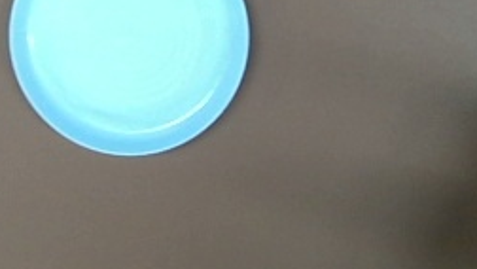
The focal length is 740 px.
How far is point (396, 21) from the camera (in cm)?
56.5
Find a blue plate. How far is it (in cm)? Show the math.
Position in the image: (127, 35)
Opposite edges: (10, 35), (248, 35)
Apparent span = 248 - 10 = 238 px
Actual span ~ 18.6 cm
Depth = focal length * actual span / apparent span = 740 * 18.6 / 238 = 57.8 cm
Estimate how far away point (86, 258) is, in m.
0.610
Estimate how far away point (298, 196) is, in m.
0.587
